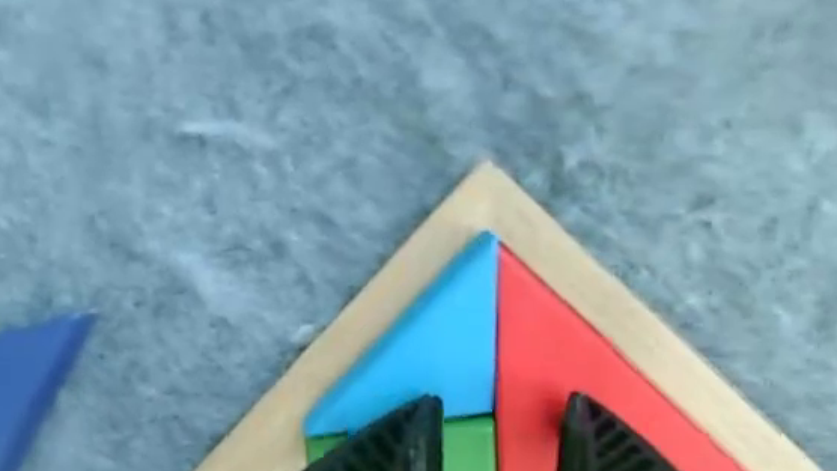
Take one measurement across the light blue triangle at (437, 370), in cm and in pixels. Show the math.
True size ≈ 2.3 cm
Opposite edges: (391, 326), (481, 413)
Size in the image = √((481 − 391)² + (413 − 326)²) = 125 px
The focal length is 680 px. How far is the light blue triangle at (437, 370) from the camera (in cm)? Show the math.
Depth = focal length × true size / size in the image = 680 × 2.3 / 125 = 12.5 cm
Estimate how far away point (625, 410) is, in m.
0.126
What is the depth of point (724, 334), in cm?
13.4
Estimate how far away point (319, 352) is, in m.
0.124
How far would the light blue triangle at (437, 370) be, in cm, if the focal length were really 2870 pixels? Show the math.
Depth = focal length × true size / size in the image = 2870 × 2.3 / 125 = 52.8 cm
